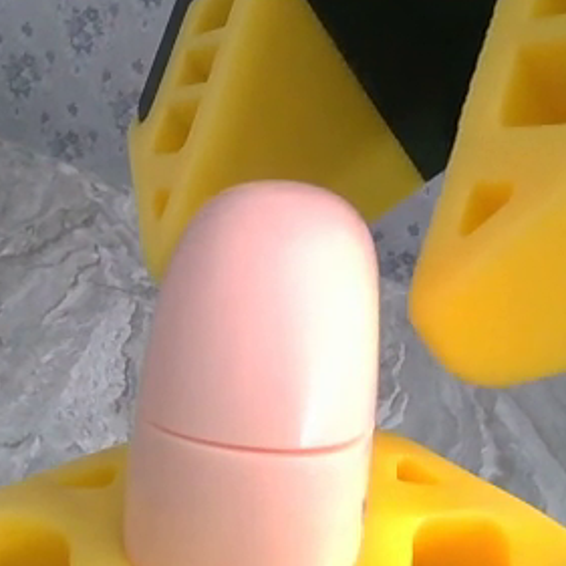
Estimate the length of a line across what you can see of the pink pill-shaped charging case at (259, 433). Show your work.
Real span ≈ 1.9 cm
Endpoints: (135, 419), (369, 446)
Span in the image = √((369 − 135)² + (446 − 419)²) = 236 px
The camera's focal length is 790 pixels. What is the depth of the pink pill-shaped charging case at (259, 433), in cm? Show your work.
Distance = focal length × real span / span in the image = 790 × 1.9 / 236 = 6.4 cm
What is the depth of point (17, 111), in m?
0.80
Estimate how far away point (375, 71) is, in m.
0.14
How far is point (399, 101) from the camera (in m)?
0.15
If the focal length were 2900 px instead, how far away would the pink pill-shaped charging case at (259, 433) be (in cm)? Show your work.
Distance = focal length × real span / span in the image = 2900 × 1.9 / 236 = 23.3 cm
